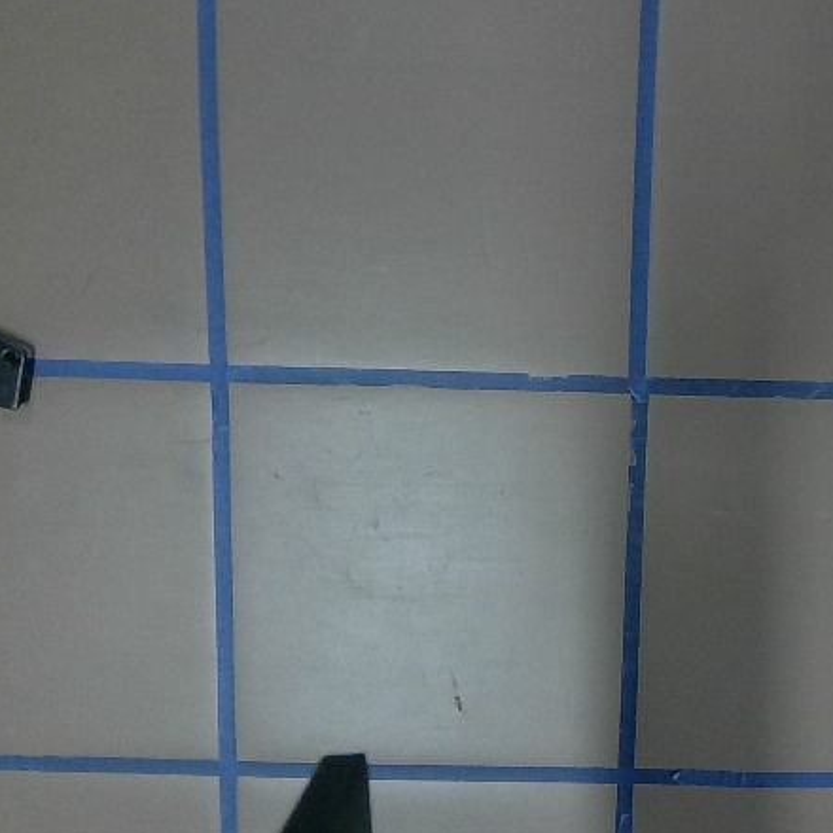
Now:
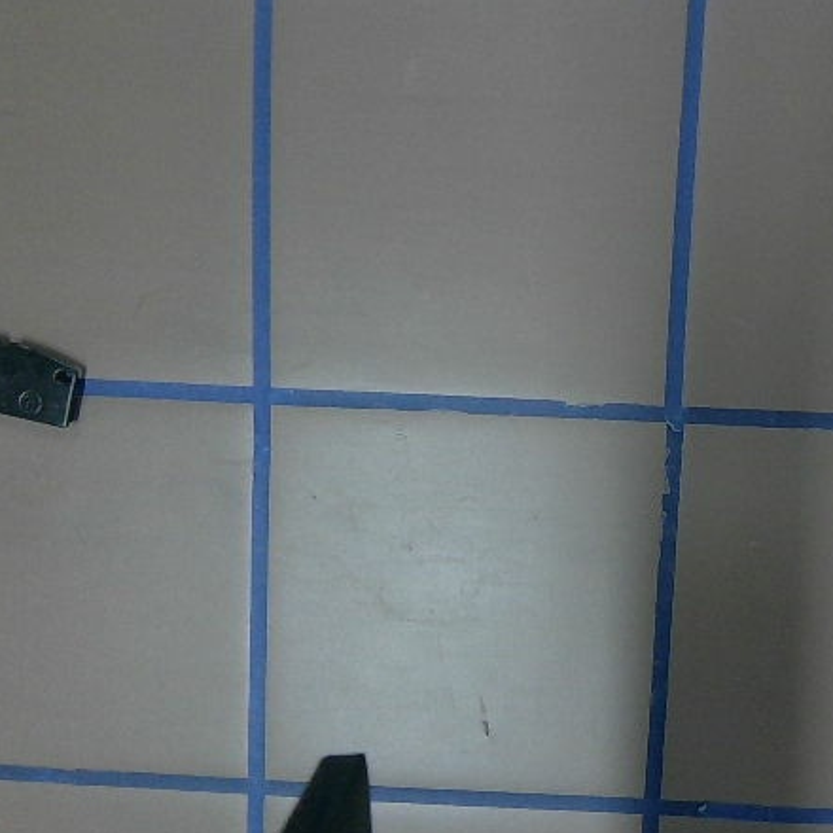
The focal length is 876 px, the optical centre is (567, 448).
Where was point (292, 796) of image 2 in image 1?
[266, 777]
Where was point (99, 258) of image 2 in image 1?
[46, 235]
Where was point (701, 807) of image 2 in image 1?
[675, 775]
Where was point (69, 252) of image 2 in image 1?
[14, 230]
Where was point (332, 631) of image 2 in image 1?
[299, 611]
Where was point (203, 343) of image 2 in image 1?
[157, 321]
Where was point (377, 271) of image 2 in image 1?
[335, 245]
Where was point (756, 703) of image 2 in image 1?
[725, 670]
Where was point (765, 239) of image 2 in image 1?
[727, 207]
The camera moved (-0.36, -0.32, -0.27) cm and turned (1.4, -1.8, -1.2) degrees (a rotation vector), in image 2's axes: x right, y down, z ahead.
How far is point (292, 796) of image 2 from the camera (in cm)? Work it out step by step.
Match in image 1: (266, 777)
Lens distortion: small
With the camera's turn undone = (266, 777) rotated by (-1.4, 1.8, 1.2) degrees = (287, 792)
Parallax in x = 287 - 292 = -5 px, too small to triangulate
Depth by eye ≈ 53.3 cm
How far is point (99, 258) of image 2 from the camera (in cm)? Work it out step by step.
Match in image 1: (46, 235)
Lens distortion: small
With the camera's turn undone = (46, 235) rotated by (-1.4, 1.8, 1.2) degrees = (90, 251)
Parallax in x = 90 - 99 = -9 px, too small to triangulate
Depth by eye ≈ 49.7 cm
